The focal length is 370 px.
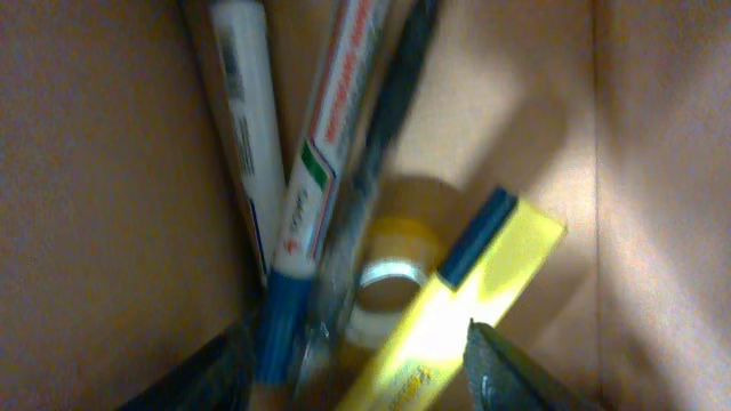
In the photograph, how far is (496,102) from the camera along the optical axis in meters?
0.126

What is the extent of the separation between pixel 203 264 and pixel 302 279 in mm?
30

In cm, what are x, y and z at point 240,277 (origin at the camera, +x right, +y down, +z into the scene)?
(-4.4, 2.7, 13.3)

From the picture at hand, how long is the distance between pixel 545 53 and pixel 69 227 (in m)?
0.137

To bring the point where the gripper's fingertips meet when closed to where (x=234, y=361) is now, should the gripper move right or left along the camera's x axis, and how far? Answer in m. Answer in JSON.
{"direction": "left", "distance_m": 0.027}

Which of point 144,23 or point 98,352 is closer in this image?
point 98,352

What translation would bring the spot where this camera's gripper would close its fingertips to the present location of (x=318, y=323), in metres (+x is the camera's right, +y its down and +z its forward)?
(-0.015, 0.006, 0.032)

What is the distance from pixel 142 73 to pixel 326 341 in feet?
0.324

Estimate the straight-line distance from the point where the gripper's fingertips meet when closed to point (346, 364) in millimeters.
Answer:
57

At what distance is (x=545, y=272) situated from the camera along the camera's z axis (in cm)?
14.4

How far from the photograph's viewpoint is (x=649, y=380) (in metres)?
0.124

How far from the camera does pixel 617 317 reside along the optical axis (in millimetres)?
136

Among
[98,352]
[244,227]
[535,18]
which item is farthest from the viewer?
[244,227]

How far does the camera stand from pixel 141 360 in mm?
79

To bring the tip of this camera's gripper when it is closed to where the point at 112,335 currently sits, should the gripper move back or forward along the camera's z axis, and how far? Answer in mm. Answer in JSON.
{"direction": "back", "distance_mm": 23}

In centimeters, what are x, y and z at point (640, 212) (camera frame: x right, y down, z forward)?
(8.7, 0.3, 11.5)

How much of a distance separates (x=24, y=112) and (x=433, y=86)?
105 millimetres

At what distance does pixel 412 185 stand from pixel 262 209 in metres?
0.054

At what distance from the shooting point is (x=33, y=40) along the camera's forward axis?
0.064m

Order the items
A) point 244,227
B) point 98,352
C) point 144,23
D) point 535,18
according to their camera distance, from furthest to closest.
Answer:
point 244,227
point 535,18
point 144,23
point 98,352

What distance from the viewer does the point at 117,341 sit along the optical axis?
2.88 inches

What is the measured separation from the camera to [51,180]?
0.064 m

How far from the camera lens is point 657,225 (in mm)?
108

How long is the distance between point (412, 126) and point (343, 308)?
6.8 centimetres

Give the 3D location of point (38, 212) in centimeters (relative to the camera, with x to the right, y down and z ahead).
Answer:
(-5.4, 0.1, 6.1)

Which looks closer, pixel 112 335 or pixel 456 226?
pixel 112 335
